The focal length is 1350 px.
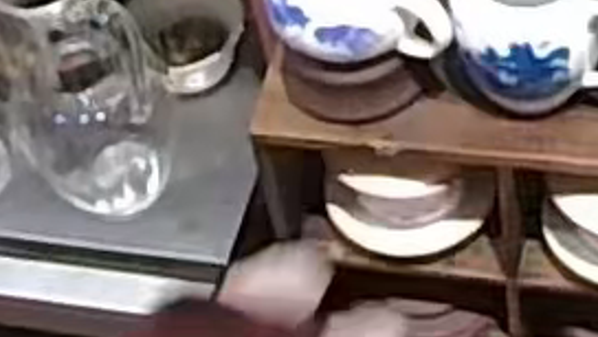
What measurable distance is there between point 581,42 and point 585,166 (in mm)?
69

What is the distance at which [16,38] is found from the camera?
79.3 centimetres

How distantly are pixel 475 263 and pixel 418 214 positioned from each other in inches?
1.75

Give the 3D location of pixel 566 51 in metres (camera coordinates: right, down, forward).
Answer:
(0.122, -0.053, 0.608)

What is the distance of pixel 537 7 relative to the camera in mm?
600

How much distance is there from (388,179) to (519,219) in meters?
0.073

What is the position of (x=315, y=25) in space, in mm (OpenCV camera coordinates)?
(8, -67, 635)

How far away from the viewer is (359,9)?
2.069 feet

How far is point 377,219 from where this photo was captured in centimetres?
75.2

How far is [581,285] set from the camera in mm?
729

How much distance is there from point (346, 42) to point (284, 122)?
0.237ft

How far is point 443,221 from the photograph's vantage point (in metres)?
0.745

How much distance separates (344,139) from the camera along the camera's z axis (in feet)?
2.214

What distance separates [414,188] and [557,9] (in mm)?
149

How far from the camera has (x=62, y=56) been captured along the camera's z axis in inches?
30.86

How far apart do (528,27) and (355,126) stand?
0.111m

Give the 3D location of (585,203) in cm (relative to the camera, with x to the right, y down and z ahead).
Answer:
(14.7, 1.8, 68.2)

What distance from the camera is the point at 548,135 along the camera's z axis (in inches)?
25.71
